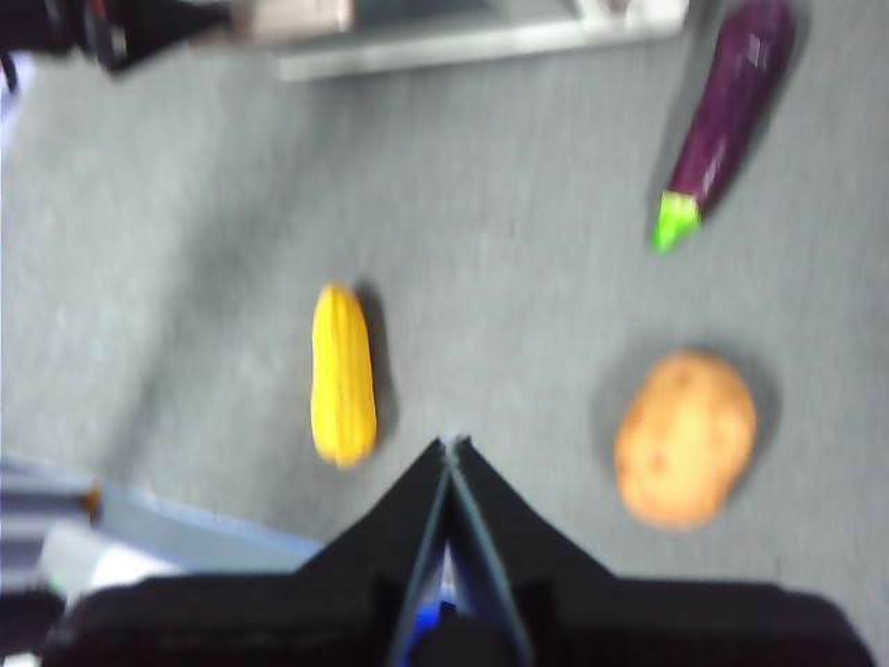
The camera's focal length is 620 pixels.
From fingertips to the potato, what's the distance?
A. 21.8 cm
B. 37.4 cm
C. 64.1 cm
A

